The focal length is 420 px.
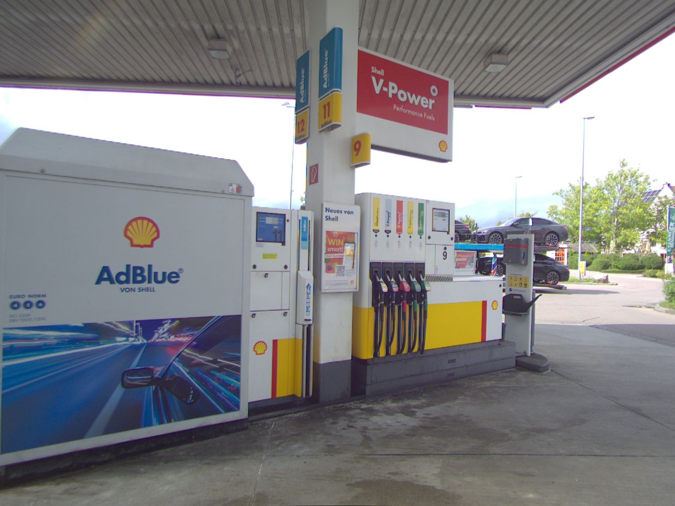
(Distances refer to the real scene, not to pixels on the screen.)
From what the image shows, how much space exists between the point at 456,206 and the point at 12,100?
4.27 m

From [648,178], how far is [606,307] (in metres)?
55.8

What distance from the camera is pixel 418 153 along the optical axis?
5.19 metres

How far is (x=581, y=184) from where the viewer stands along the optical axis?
234ft

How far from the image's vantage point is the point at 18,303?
2.76m

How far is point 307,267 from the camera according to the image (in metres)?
4.16

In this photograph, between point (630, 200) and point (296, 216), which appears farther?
point (630, 200)

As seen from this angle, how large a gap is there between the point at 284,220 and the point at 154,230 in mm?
1174

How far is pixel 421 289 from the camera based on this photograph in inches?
189

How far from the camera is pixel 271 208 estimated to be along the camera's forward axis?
3900 millimetres

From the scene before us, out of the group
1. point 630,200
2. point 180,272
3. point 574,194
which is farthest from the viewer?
point 574,194

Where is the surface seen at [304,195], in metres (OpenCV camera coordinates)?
(-0.34, -0.59, 4.41)

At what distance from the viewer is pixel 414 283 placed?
4.69 meters

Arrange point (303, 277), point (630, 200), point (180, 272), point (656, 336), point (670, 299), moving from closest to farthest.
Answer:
point (180, 272) → point (303, 277) → point (656, 336) → point (670, 299) → point (630, 200)

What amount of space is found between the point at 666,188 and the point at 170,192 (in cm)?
7618

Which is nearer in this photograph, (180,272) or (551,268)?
(180,272)

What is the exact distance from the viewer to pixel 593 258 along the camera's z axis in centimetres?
5265

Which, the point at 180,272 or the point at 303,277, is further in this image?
the point at 303,277

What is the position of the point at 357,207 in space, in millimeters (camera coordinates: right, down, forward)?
(221, -474, 4478)

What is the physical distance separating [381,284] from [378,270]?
8.1 inches

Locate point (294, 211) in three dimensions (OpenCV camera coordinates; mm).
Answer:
(-412, -389, 3997)

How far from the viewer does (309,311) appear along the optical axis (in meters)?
4.32

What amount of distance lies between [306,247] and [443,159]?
229 centimetres
